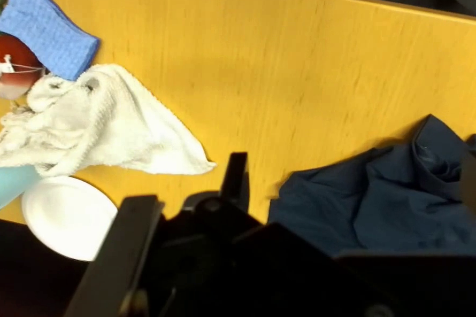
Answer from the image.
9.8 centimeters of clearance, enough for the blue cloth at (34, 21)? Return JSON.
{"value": true}
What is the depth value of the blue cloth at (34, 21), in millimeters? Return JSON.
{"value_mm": 460}
